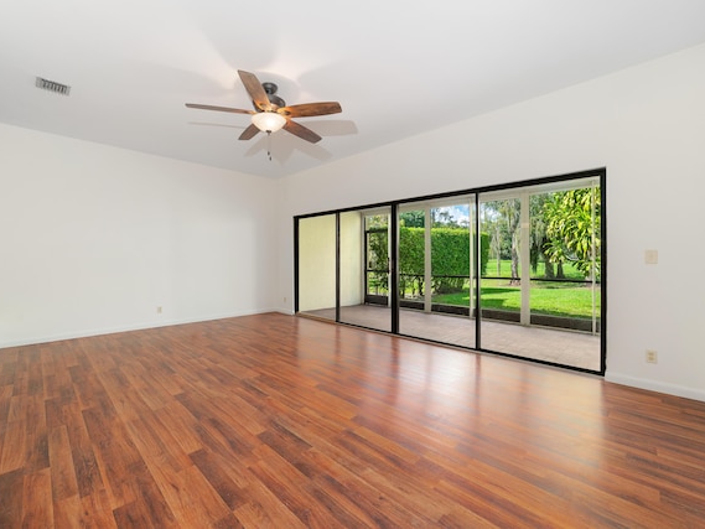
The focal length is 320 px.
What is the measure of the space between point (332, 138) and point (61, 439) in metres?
4.39

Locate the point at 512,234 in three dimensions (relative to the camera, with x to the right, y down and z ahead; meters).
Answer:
(2.88, -0.54, 5.90)

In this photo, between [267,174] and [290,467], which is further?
[267,174]

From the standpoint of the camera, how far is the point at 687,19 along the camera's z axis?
2.47 metres

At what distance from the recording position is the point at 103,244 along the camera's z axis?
193 inches

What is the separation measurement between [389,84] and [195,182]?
14.1 ft

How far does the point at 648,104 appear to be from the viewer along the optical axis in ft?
9.76

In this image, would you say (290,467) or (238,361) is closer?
(290,467)

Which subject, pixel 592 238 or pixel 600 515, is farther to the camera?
pixel 592 238

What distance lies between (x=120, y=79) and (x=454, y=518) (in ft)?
14.4

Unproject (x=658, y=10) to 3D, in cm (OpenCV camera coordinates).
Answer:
(219, -182, 237)

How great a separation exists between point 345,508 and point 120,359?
3.47m

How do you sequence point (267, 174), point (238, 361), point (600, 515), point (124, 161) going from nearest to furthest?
1. point (600, 515)
2. point (238, 361)
3. point (124, 161)
4. point (267, 174)

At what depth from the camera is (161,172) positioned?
5.50 metres

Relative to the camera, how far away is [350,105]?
12.2ft

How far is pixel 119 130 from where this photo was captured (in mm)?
4337

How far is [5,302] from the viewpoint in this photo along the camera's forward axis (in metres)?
4.10

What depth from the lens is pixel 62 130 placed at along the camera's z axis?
4331 millimetres

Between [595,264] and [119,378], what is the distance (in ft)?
21.7

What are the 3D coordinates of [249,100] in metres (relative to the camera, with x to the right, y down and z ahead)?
(-1.16, -1.83, 3.51)

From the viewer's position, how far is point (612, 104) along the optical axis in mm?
3147

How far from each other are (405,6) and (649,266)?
3.04 metres

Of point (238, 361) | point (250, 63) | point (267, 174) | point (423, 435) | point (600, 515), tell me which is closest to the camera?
point (600, 515)
